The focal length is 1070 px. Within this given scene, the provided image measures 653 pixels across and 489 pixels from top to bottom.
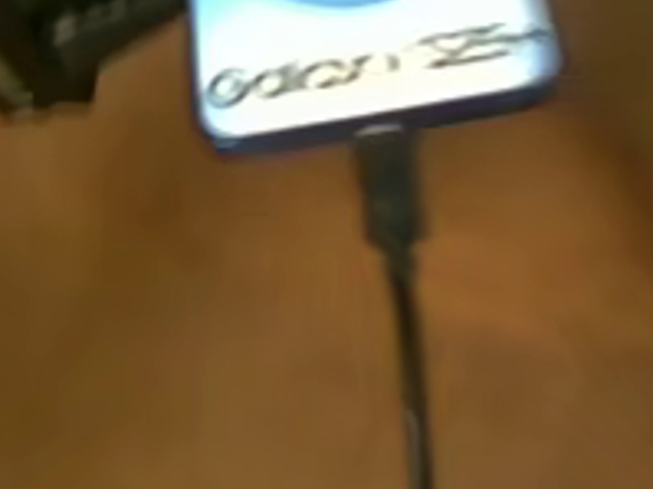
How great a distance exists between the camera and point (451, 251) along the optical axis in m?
0.472

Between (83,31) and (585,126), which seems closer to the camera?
(83,31)

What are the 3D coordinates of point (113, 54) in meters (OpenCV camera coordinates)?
(-0.052, -0.046, 0.256)

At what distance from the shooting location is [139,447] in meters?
0.458

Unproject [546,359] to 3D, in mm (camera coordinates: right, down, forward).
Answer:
(88, 45, 432)

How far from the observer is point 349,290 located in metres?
0.475

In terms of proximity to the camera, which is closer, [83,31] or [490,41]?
[490,41]

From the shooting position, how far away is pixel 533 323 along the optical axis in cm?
44.2

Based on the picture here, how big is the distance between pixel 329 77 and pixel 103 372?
29.3cm

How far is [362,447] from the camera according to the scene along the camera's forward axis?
0.431m

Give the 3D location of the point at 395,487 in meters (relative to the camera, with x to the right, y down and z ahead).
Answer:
(0.027, 0.092, 0.419)

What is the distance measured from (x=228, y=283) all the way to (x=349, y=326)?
0.065 metres

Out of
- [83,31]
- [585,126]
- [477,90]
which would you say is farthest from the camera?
[585,126]

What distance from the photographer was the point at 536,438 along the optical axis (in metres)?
0.415

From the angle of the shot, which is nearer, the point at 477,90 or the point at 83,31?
the point at 477,90

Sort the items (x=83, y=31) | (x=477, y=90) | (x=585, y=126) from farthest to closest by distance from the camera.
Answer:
(x=585, y=126) > (x=83, y=31) > (x=477, y=90)

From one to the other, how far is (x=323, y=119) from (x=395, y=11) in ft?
0.100

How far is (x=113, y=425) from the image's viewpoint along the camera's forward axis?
46.7 cm

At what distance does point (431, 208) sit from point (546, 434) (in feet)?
0.393

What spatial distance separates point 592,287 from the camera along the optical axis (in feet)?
1.459

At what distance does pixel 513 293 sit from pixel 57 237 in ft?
0.755

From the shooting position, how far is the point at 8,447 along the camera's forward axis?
474 millimetres

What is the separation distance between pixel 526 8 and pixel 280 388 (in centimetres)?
26.5
